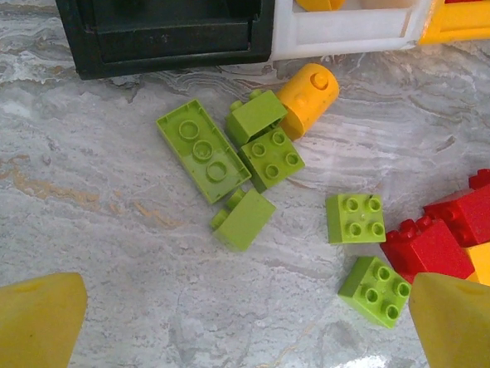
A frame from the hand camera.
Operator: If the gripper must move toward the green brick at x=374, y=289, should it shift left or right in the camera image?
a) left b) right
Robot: b)
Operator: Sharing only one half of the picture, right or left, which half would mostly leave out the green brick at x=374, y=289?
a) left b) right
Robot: a)
